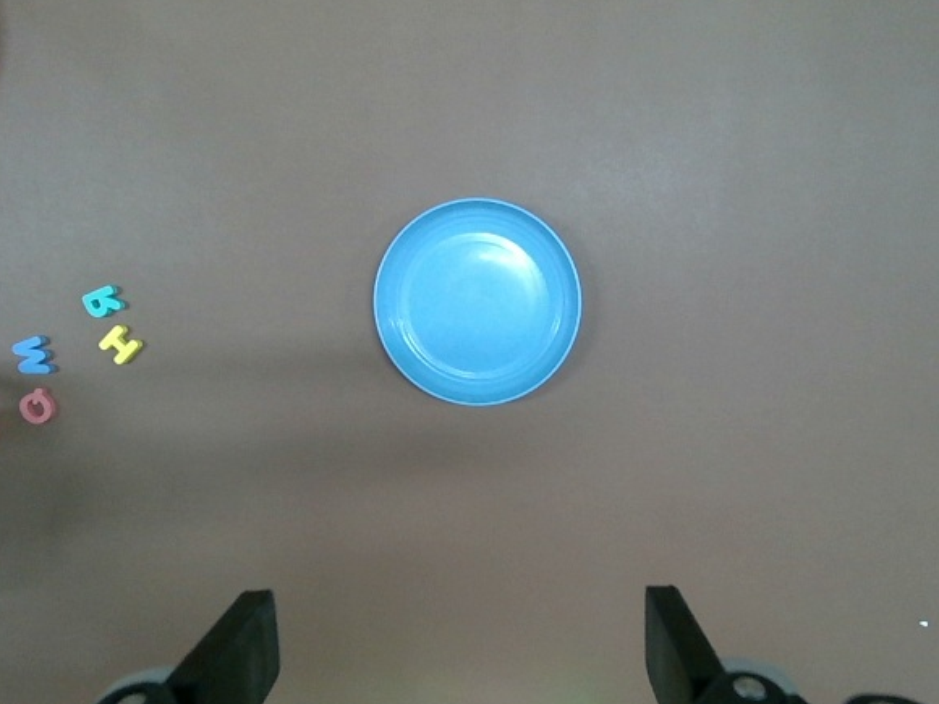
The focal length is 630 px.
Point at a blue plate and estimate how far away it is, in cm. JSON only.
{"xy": [476, 285], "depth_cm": 60.9}
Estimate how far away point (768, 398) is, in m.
0.62
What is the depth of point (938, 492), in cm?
63.8
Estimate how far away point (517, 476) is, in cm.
64.7
